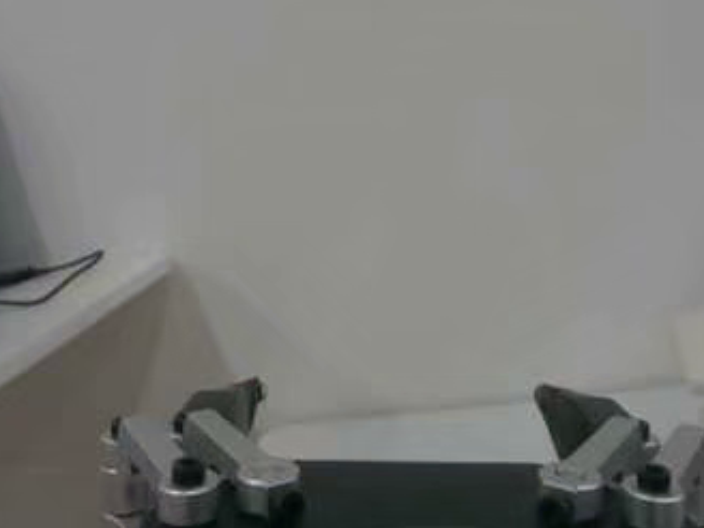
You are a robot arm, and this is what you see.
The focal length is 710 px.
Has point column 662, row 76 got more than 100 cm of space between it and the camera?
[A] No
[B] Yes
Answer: A
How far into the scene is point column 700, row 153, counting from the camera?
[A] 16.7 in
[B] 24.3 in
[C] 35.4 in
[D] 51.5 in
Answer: B
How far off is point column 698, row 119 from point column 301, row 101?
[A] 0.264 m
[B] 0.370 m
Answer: B
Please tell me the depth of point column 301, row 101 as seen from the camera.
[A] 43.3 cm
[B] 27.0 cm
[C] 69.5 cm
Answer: C
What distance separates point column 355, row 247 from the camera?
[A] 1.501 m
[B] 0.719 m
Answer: B
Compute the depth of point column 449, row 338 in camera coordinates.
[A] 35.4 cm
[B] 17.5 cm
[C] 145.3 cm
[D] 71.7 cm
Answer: D
